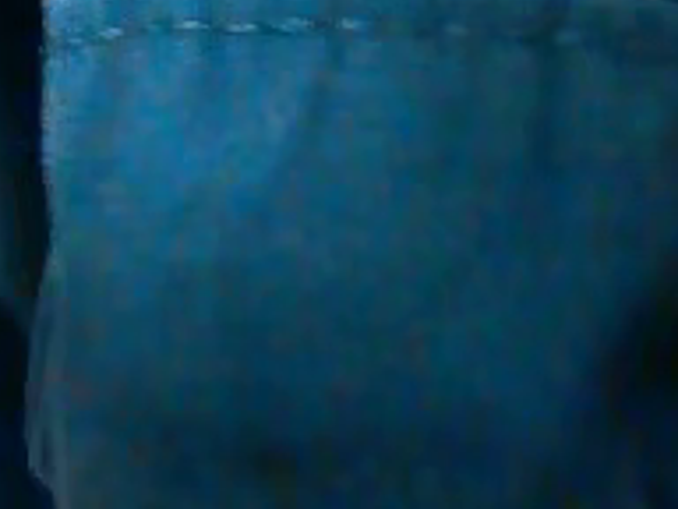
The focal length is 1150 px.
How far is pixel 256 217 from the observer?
72 mm

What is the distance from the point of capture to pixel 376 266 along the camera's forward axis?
7.3 cm

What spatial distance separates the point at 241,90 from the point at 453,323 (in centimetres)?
2.0

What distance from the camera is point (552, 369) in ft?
0.246

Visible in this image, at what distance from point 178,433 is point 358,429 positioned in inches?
0.45

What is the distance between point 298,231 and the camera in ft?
0.236

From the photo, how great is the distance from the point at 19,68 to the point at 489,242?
55 millimetres

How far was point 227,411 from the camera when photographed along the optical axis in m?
0.074

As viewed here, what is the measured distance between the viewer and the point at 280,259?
0.072 m

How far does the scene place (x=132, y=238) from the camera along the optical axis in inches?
2.94

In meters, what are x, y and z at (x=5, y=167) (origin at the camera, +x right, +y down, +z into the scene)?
(-0.031, -0.008, 0.107)

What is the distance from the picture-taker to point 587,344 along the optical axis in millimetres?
75

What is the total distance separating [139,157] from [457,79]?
0.070ft

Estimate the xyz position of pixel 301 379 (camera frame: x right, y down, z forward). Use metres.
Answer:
(-0.002, 0.008, 0.073)

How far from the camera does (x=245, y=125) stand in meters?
0.072

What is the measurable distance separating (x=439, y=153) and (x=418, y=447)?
0.73 inches

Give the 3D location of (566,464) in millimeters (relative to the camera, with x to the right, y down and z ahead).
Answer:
(15, 13, 76)
